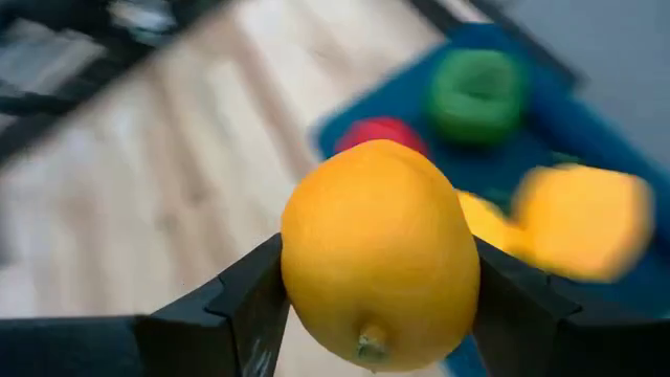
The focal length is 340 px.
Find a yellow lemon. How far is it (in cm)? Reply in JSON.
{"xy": [377, 266], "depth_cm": 6.6}
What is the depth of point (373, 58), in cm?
41.6
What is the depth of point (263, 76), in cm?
47.4
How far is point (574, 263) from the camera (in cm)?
22.5
